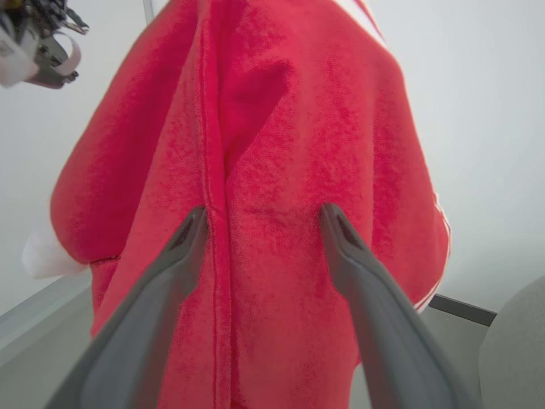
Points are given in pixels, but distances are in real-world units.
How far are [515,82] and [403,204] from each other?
0.59m

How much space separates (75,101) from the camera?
77.5cm

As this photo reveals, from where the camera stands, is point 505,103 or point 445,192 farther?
point 445,192

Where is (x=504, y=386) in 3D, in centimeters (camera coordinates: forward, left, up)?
(42.3, -35.7, -27.9)

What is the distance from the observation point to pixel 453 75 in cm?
58.5

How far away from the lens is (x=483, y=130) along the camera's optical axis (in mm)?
592

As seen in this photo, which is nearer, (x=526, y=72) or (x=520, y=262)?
(x=526, y=72)

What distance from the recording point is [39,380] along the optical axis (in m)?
0.55

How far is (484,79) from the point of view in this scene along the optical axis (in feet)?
1.85

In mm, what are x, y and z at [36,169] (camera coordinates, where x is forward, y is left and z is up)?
(640, 571, 86)

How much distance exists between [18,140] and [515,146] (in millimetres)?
1030

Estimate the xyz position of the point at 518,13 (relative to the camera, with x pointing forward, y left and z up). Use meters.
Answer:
(0.505, -0.414, 0.320)

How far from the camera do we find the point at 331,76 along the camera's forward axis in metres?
0.12

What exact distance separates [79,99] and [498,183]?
1062mm

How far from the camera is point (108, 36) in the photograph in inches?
31.88

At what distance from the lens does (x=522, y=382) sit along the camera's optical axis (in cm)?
38.4

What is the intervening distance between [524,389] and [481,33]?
1.916 feet

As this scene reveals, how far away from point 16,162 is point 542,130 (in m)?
1.07

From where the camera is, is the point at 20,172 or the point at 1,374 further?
the point at 20,172

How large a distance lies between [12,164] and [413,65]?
0.88 metres

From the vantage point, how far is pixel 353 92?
0.12m
